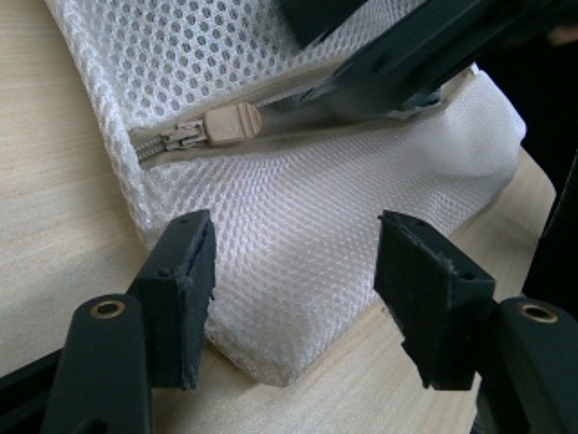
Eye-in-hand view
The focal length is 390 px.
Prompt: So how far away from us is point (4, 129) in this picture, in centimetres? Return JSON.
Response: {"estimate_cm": 11.0}

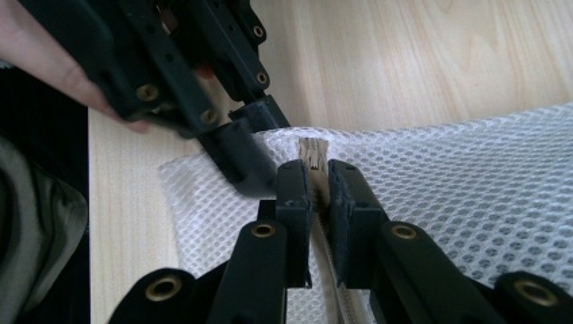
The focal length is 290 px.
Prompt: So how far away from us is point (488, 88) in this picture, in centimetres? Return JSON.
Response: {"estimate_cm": 17.6}

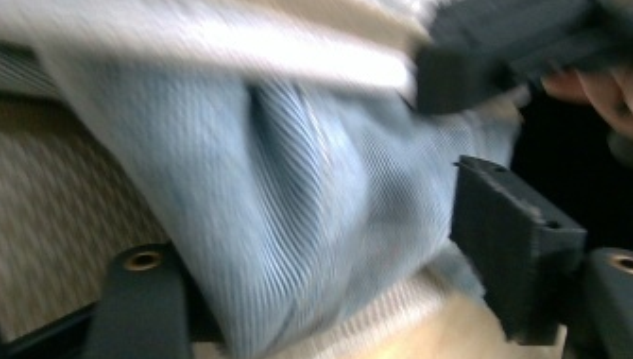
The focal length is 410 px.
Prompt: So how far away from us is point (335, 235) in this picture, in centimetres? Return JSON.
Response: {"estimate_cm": 10.9}

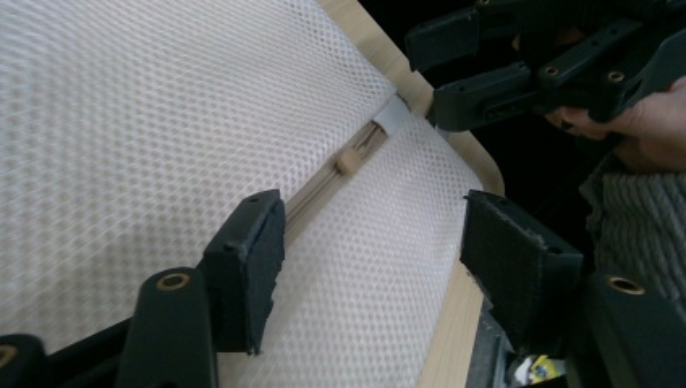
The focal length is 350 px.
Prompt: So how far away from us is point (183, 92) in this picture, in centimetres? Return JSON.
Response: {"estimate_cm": 14.1}

